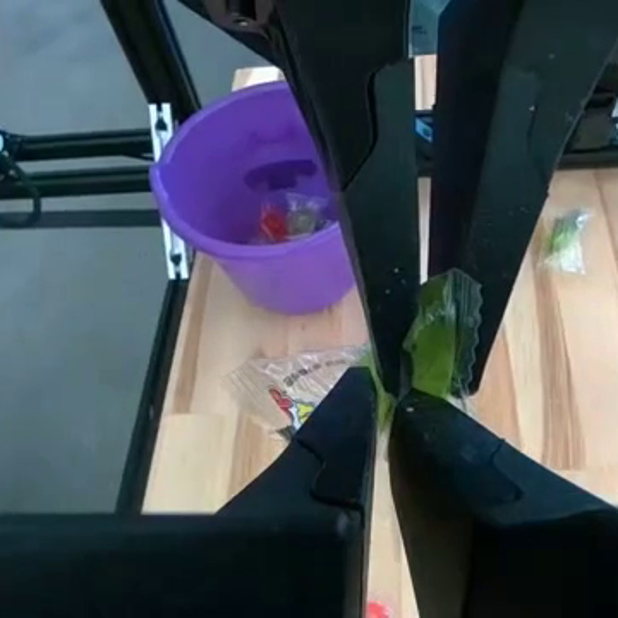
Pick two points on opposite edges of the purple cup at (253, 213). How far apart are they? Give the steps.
True size ≈ 17.0 cm
Endpoints: (206, 109), (298, 312)
Size in the image = √((298 - 206)² + (312 - 109)²) = 223 px
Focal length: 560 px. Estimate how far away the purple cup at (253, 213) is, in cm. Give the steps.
Depth = focal length · true size / size in the image = 560 · 17.0 / 223 = 42.7 cm
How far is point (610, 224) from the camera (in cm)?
48.6
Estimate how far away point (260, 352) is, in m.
0.459
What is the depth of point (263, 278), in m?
0.393
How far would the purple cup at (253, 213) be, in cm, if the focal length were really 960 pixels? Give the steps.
Depth = focal length · true size / size in the image = 960 · 17.0 / 223 = 73.2 cm
